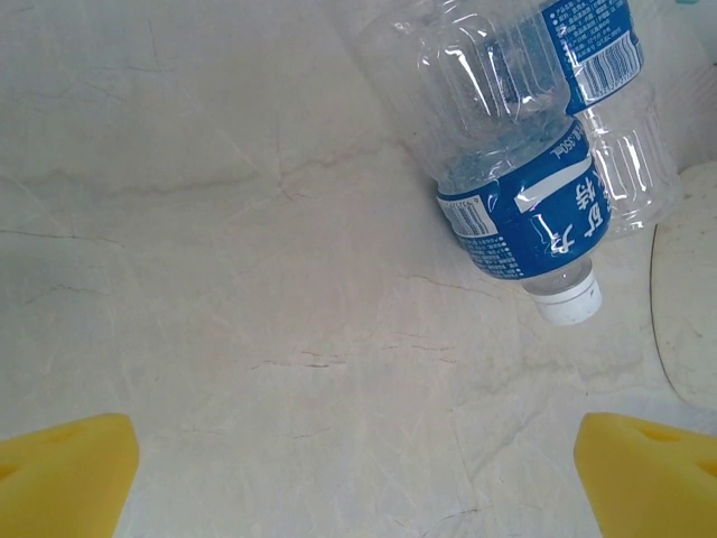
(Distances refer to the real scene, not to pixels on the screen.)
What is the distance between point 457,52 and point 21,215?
0.469 feet

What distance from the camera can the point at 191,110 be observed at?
144 mm

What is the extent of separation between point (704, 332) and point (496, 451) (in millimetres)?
201

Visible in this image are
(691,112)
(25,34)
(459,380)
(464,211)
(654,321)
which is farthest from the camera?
(691,112)

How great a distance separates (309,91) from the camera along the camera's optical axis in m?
0.169

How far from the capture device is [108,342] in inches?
5.11

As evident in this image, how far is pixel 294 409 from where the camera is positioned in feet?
0.540

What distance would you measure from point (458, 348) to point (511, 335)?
0.139 ft

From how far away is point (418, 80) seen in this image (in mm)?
161

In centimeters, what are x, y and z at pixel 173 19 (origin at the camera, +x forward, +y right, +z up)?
(14.1, -5.8, 8.1)

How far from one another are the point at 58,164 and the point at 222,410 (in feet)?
0.298

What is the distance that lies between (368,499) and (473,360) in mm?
84

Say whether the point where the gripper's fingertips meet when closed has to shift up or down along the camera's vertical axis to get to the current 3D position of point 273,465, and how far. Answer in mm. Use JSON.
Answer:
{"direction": "down", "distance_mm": 36}

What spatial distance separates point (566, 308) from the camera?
0.201m

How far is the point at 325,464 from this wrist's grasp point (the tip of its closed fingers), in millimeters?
90

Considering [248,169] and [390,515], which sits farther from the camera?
[390,515]

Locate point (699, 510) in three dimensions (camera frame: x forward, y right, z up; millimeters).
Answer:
(62, 49, -34)

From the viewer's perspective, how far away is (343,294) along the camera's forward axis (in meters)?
0.178

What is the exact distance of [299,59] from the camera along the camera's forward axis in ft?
0.549

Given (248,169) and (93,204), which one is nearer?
(93,204)

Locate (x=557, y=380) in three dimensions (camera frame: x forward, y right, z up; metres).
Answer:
(0.265, 0.125, -0.067)

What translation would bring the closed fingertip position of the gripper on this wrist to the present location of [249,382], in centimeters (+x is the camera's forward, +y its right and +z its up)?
(6.2, -3.7, -0.4)

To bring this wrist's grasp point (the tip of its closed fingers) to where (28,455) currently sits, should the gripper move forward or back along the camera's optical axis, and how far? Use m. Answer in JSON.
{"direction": "back", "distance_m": 0.022}

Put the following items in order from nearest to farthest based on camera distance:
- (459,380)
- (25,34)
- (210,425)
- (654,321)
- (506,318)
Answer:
(25,34) → (210,425) → (459,380) → (506,318) → (654,321)

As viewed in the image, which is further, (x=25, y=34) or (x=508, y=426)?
(x=508, y=426)

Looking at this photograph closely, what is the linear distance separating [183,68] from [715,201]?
1.233ft

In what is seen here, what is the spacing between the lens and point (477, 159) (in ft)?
0.537
